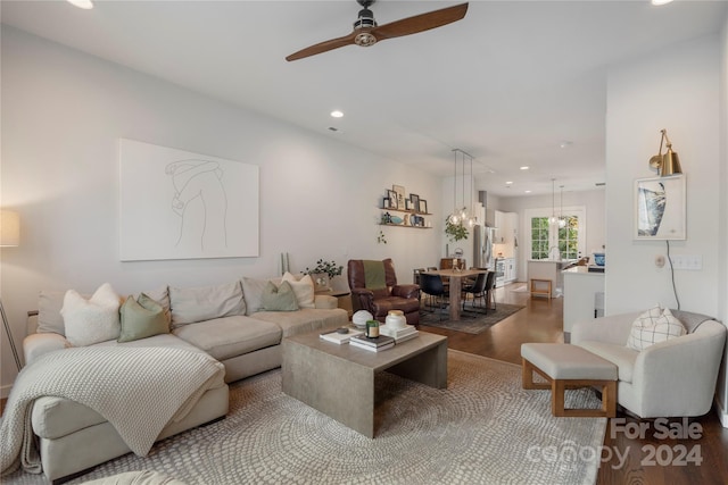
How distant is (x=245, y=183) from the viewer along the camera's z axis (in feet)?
13.4

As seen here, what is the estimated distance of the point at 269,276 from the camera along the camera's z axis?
4.39 meters

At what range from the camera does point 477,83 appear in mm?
3377

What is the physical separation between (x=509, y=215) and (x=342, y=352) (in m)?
9.34

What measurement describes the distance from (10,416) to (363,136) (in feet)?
15.1

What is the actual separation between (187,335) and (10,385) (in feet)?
4.32

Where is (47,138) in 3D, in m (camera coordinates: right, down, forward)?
(-2.61, -0.86, 2.78)

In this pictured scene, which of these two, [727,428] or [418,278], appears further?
[418,278]

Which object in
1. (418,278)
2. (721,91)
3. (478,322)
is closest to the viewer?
(721,91)

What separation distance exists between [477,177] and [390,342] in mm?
6267

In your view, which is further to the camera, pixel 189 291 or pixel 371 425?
pixel 189 291

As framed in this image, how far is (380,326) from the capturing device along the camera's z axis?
2830mm

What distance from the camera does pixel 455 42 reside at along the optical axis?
2.69 m

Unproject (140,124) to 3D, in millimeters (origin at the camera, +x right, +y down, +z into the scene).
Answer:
(-2179, -1153, 3289)

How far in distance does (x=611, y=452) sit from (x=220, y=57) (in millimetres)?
4098

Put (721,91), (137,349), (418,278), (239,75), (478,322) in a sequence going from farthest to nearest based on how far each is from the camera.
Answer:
(418,278) → (478,322) → (239,75) → (721,91) → (137,349)

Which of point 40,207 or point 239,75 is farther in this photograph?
point 239,75

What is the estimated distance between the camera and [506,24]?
2459mm

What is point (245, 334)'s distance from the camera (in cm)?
299

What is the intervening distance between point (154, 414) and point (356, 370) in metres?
1.20

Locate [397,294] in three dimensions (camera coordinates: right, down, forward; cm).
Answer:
(50, 79, 507)

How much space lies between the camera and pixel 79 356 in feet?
6.40

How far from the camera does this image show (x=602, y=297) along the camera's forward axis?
389 cm
